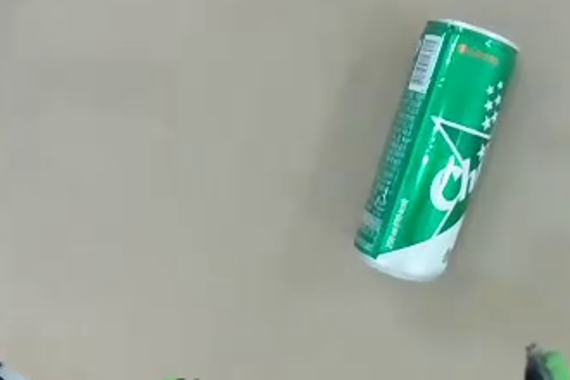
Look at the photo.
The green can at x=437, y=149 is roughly five centimetres across.
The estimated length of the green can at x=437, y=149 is thirteen centimetres.
